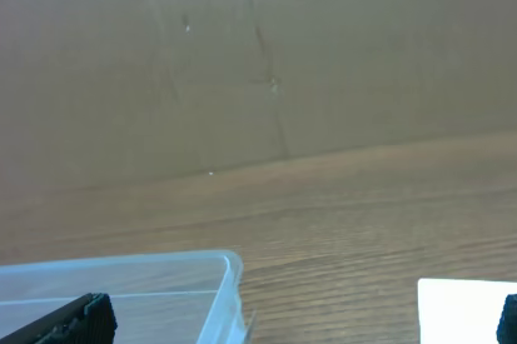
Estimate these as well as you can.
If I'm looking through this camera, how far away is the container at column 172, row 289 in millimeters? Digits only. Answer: 302
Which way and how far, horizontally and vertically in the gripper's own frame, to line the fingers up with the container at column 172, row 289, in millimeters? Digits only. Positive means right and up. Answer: (-97, -136)
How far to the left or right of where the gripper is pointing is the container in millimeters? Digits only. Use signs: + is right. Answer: -97
